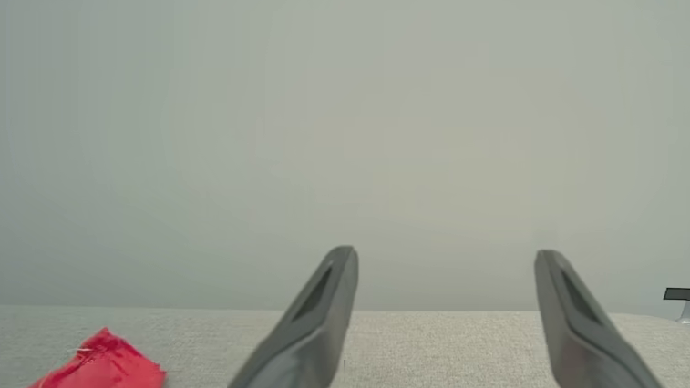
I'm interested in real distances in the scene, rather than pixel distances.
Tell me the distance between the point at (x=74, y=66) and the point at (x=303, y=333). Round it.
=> Approx. 61 centimetres.
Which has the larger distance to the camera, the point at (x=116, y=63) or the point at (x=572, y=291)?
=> The point at (x=116, y=63).
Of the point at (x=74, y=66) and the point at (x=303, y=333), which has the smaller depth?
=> The point at (x=303, y=333).
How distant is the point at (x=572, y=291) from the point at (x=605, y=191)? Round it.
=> Approx. 51 centimetres.
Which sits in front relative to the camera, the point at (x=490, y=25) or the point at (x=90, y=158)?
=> The point at (x=490, y=25).
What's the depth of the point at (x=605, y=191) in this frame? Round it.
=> Approx. 51 centimetres.
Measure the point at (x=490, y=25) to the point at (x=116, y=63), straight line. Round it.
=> Approx. 43 centimetres.
